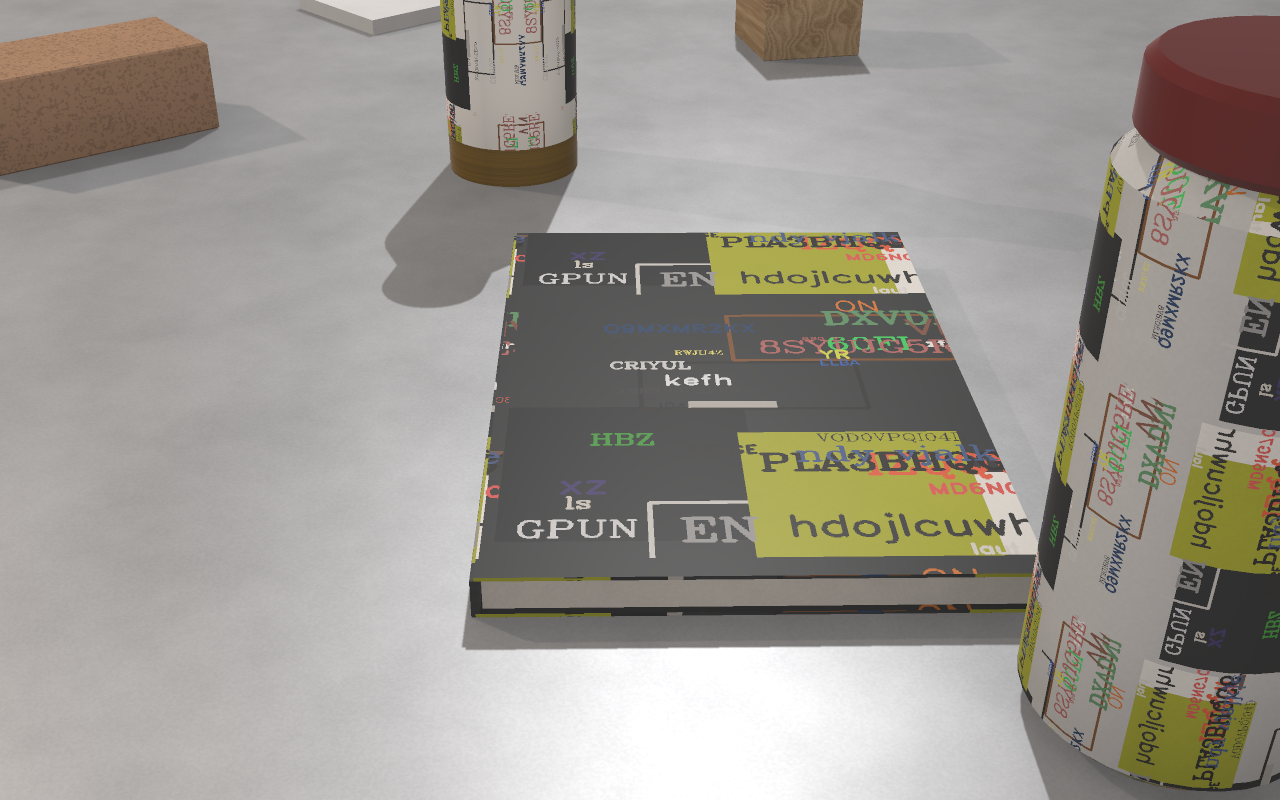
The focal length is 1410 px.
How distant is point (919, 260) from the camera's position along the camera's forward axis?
19.50 inches

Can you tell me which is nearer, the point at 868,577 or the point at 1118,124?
the point at 868,577

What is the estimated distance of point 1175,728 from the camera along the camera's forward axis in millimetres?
265

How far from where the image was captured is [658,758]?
11.25 inches

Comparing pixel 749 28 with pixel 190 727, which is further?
pixel 749 28

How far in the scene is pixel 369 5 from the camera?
753 millimetres

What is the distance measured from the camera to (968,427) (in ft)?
1.24

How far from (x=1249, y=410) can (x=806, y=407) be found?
163 mm

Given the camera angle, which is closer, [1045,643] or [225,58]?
[1045,643]

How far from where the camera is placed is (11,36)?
72.5cm

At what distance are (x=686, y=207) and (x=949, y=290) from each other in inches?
4.40

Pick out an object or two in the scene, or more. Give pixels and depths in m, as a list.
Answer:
- book (736,436): 0.372 m

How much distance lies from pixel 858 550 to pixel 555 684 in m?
0.08

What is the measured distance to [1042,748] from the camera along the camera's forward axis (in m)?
0.29

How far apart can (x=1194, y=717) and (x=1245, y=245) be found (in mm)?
94

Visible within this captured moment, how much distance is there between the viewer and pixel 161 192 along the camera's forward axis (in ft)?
1.79

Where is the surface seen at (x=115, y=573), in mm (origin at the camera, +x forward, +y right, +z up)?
(337, -125, -41)

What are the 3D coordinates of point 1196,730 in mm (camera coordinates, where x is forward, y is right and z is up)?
(264, 104, -62)
